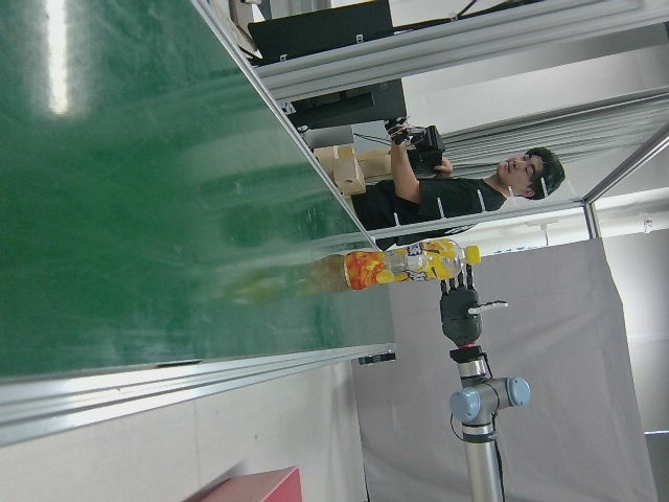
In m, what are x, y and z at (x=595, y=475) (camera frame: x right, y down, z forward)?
(0.824, 0.714, 1.528)

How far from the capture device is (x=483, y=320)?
5.549 feet

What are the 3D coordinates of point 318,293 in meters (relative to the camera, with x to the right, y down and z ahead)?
(-0.021, 0.051, 0.574)

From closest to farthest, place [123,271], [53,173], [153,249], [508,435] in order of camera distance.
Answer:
1. [53,173]
2. [123,271]
3. [153,249]
4. [508,435]

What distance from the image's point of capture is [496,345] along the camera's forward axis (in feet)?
5.469

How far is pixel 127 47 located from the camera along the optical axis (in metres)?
0.227

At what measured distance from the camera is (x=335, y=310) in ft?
2.249

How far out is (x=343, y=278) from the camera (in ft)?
2.575

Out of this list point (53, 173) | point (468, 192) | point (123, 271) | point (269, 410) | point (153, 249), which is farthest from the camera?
point (468, 192)

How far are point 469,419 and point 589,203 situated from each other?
0.920m

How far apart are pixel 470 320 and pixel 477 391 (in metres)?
0.211

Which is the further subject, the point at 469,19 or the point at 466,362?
the point at 466,362

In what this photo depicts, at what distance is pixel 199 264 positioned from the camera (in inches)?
10.70

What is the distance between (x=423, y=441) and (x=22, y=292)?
1.700 metres

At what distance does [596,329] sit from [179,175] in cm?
166.3

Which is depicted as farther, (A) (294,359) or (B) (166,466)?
(B) (166,466)

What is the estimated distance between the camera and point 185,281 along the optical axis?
253 mm

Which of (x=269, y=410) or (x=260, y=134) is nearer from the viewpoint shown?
(x=260, y=134)

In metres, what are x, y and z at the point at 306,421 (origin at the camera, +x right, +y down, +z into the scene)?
(-0.068, 0.398, 1.121)

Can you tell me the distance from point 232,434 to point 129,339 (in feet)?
2.002

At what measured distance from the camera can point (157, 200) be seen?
0.236 metres

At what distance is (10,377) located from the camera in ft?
0.477

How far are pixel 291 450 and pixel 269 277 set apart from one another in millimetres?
715
